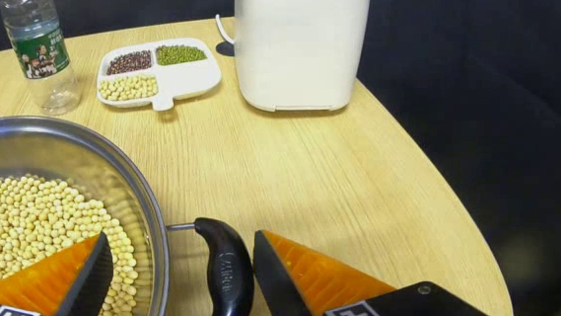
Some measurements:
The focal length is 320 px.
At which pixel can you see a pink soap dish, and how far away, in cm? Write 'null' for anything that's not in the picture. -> null
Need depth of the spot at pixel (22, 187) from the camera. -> 19.7 centimetres.
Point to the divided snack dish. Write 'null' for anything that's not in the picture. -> (162, 72)
